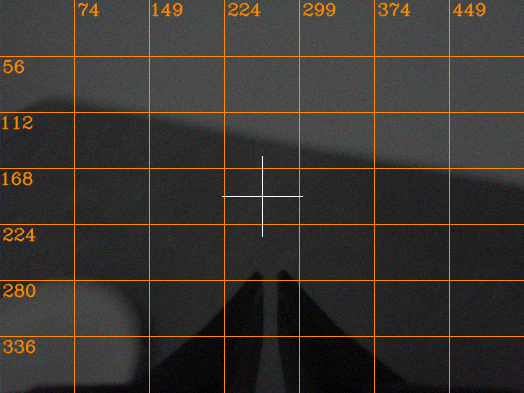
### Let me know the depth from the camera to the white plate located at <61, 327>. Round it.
43 cm

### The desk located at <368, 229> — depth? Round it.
60 cm

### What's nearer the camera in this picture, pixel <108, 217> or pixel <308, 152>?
Pixel <108, 217>

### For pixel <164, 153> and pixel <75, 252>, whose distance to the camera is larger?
Pixel <164, 153>

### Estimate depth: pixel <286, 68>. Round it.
73 cm

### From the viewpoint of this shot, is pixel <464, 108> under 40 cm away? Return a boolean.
False

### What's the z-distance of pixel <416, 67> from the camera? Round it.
66 cm

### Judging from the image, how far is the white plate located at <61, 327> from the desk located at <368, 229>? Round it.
45 cm

